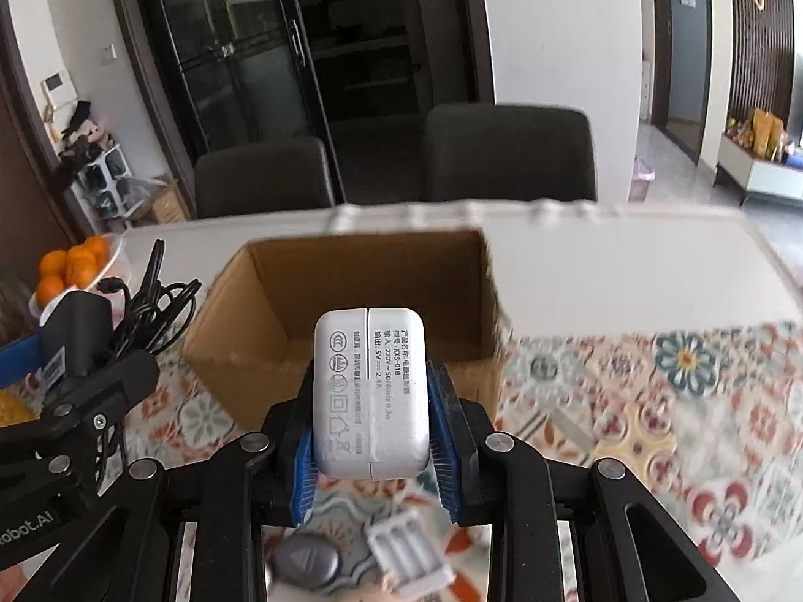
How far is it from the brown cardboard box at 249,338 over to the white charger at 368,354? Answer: 305 mm.
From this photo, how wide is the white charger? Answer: 27 mm.
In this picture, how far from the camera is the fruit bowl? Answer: 626 mm.
